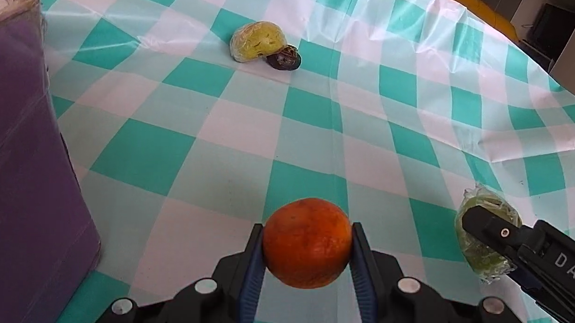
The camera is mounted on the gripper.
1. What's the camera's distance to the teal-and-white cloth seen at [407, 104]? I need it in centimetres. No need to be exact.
approximately 36 cm
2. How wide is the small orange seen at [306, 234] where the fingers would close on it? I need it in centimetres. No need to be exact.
approximately 3 cm
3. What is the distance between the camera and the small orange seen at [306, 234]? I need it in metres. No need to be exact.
approximately 0.10 m
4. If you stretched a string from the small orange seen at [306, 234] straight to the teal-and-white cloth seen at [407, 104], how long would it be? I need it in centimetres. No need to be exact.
approximately 31 cm
